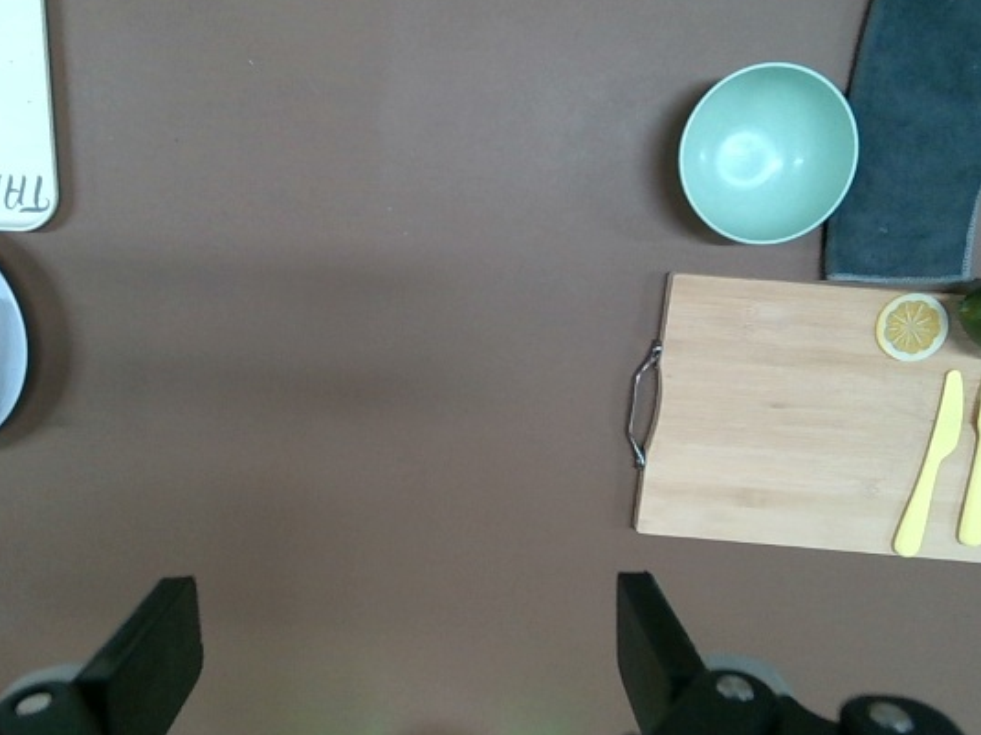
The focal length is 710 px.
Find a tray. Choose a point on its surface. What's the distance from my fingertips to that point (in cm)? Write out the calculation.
Where the fingertips would meet: pixel (410, 585), depth ~ 16.4 cm
Tray: pixel (789, 435), depth ~ 61.3 cm
Ahead = object depth - fingertip depth = 61.3 - 16.4 = 44.9 cm
Right of the fingertips ~ 29.9 cm
Down from the fingertips ~ 3.4 cm
Total distance = sqrt(ahead**2 + right**2 + down**2) = sqrt(44.9**2 + 29.9**2 + 3.4**2) = 54.1 cm
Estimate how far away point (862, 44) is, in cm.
55.2
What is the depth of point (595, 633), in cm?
66.8
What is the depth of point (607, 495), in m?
0.64
